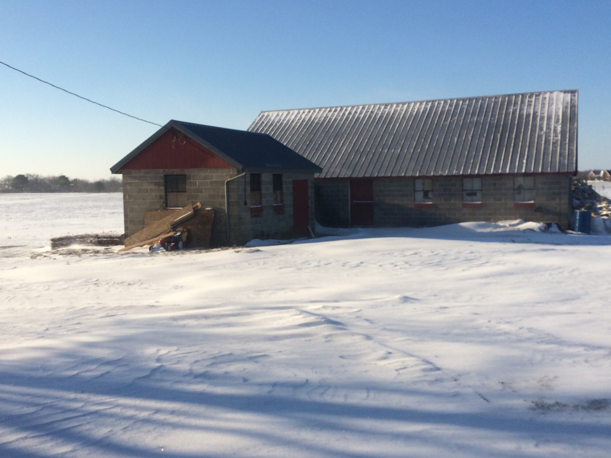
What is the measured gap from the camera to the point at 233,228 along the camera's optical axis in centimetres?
1906

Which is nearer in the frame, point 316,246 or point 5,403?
point 5,403

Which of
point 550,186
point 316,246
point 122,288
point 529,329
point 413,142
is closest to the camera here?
point 529,329

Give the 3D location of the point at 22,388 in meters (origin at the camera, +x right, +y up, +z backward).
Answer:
(-2.77, -1.56, -5.68)

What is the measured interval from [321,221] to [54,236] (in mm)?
11874

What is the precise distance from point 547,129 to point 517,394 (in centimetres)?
2206

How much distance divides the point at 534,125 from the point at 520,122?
806 mm

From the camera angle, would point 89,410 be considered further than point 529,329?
No

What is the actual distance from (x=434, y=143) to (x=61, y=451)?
23.8 meters

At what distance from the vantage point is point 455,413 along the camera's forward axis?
4.84 m

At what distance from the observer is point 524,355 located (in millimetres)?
6324

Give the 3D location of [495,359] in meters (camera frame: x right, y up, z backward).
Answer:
(2.07, -1.43, -6.19)

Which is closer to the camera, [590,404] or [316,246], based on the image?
[590,404]

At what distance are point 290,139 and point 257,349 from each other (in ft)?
80.5

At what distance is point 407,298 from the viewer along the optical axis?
9585 millimetres

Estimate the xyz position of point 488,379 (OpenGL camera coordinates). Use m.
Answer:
(1.82, -1.50, -5.63)

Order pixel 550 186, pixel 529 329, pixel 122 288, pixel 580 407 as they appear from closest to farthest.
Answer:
pixel 580 407, pixel 529 329, pixel 122 288, pixel 550 186

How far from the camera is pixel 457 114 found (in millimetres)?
28270

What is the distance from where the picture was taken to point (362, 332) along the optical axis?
24.2 ft

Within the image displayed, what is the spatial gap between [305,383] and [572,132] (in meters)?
22.1

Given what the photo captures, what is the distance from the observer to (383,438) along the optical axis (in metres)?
4.44

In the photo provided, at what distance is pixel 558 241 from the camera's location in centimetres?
1909

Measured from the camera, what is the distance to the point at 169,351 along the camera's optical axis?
669 cm
